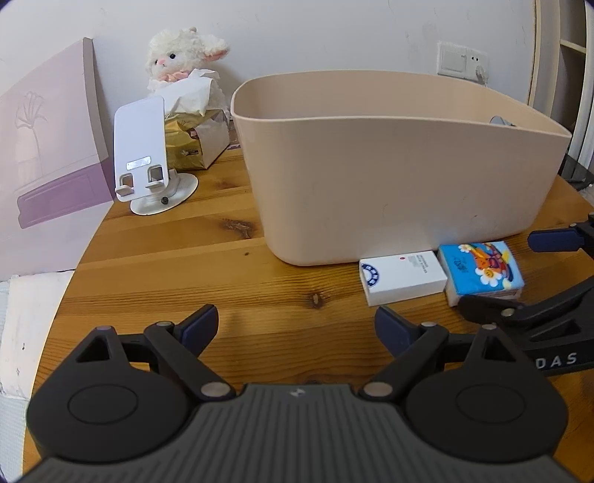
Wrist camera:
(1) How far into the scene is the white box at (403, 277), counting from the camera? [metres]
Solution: Roughly 0.181 metres
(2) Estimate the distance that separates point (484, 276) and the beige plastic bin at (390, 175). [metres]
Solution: Roughly 0.104 metres
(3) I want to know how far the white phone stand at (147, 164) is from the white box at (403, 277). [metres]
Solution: Roughly 0.271 metres
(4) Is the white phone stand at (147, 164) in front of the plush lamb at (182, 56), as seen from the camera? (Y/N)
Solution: Y
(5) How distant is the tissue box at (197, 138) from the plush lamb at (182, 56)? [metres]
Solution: Roughly 0.194 metres
